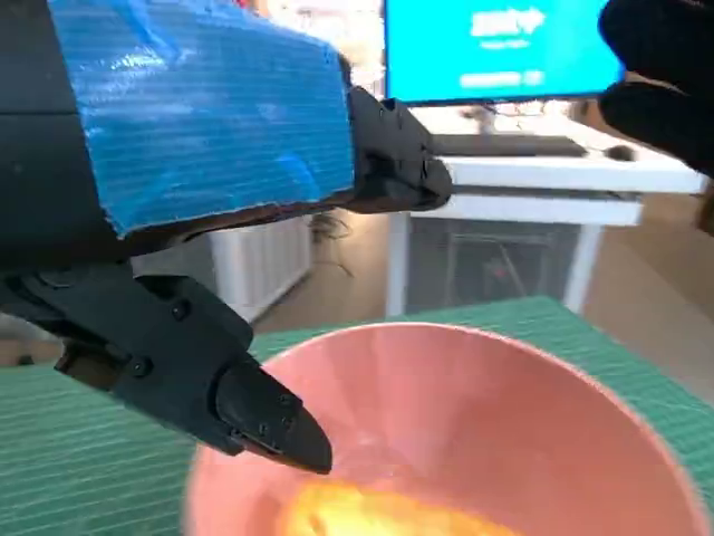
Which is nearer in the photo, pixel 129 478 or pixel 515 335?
pixel 129 478

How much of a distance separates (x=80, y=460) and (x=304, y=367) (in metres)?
0.18

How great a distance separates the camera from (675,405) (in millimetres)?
345

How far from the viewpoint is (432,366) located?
0.28 meters

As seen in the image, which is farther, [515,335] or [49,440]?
[515,335]

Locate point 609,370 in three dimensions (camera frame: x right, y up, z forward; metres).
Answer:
(0.227, -0.089, 0.388)

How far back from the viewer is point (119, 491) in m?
0.27

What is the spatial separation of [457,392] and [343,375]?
0.07 m

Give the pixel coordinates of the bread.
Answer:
(368,515)

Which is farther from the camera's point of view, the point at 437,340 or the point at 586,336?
the point at 586,336

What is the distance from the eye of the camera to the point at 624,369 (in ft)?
1.28

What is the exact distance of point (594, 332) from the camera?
44.7 centimetres

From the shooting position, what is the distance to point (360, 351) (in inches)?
10.54

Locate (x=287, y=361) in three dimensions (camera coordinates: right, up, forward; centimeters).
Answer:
(-3.6, -4.8, 23.4)

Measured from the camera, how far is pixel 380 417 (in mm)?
275

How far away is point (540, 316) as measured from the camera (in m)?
0.48

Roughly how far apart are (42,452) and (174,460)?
9.3 cm

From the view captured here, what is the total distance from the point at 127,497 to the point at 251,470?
0.422 feet
